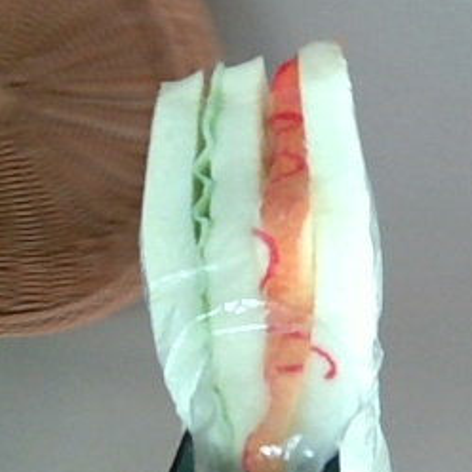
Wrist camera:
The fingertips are 0.329 m off the table.
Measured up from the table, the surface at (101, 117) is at 0.015 m.
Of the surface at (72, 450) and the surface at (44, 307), the surface at (72, 450) is lower.
